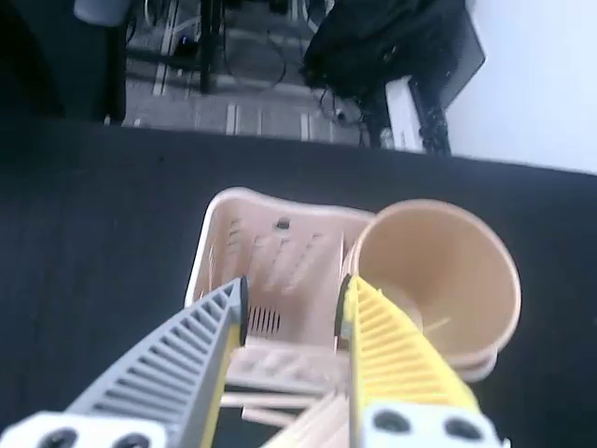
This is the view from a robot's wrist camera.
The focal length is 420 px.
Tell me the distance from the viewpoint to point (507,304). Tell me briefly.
Looking through the camera, point (507,304) is about 0.230 m away.
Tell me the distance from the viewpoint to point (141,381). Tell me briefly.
Looking through the camera, point (141,381) is about 0.084 m away.
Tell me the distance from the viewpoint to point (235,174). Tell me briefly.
Looking through the camera, point (235,174) is about 0.406 m away.
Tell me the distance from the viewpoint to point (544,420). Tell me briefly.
Looking through the camera, point (544,420) is about 0.350 m away.
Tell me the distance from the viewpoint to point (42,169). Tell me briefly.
Looking through the camera, point (42,169) is about 0.377 m away.
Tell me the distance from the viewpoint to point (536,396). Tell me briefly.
Looking through the camera, point (536,396) is about 0.359 m away.
